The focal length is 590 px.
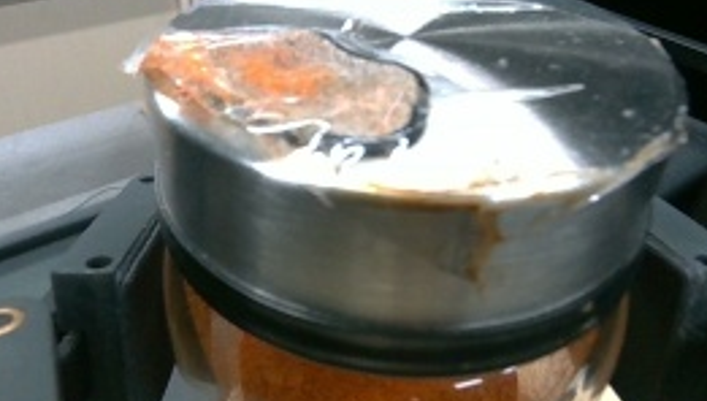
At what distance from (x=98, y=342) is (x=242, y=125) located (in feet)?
0.126

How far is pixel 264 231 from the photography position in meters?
0.063

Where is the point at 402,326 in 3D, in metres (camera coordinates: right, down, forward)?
(0.005, 0.014, 0.066)

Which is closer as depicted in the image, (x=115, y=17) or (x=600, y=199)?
(x=600, y=199)

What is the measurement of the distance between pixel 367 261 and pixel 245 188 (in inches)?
0.58

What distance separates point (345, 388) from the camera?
0.072 meters

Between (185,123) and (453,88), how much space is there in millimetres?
32

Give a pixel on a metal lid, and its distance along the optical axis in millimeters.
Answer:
(432,123), 64 millimeters

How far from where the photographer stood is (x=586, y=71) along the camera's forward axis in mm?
75

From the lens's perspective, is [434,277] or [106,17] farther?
[106,17]

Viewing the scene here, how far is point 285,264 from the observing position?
0.065m

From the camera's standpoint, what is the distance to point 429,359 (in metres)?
0.068

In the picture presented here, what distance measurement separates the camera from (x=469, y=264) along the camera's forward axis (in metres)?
0.061

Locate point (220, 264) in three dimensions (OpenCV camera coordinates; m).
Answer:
(-0.016, 0.007, 0.070)

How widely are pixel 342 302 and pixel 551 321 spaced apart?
25 mm

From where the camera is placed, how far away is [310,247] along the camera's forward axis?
0.204ft

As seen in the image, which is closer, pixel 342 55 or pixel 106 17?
pixel 342 55

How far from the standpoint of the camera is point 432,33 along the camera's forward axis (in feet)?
0.269
